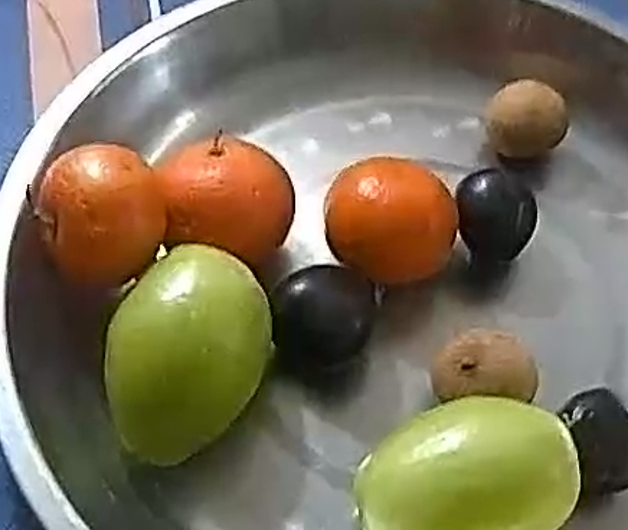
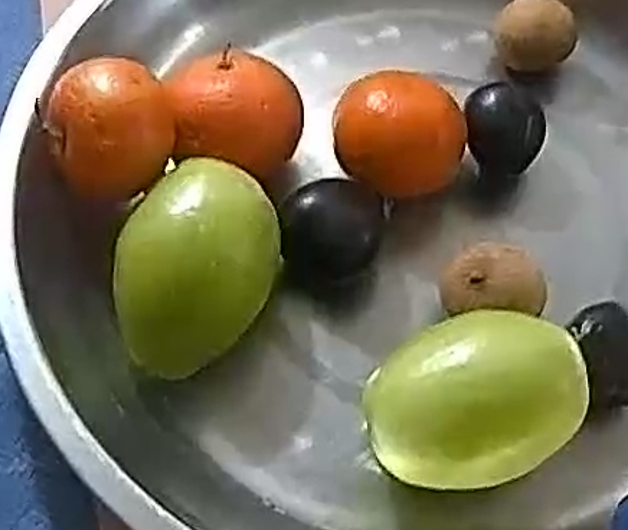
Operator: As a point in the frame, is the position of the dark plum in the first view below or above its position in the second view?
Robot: below
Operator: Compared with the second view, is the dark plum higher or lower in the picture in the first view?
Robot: lower
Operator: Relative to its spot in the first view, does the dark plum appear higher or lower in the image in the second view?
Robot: higher
